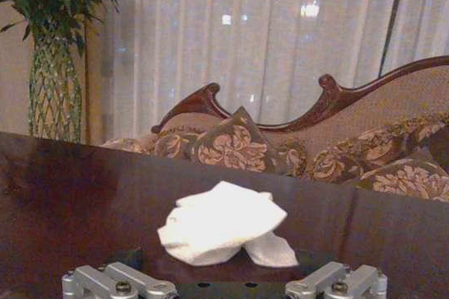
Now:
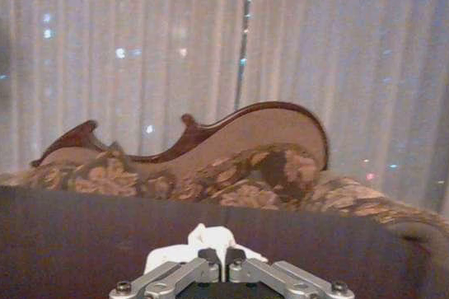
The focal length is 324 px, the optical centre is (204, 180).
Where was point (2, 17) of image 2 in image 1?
out of view
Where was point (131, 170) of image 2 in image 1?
[259, 140]
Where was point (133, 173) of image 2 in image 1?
[261, 143]
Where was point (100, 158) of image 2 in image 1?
[225, 125]
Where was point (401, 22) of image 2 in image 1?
out of view
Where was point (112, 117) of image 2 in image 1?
[232, 81]
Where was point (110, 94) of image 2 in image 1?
[232, 55]
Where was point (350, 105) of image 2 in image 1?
out of view
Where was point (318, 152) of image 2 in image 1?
out of view
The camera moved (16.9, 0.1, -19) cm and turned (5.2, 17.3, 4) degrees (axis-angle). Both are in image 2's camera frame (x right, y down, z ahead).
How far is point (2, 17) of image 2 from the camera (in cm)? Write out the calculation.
Match in image 1: out of view, so can't triangulate
Estimated depth ≈ 237.8 cm
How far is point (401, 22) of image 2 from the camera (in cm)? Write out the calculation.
Match in image 1: out of view, so can't triangulate
Estimated depth ≈ 230.8 cm
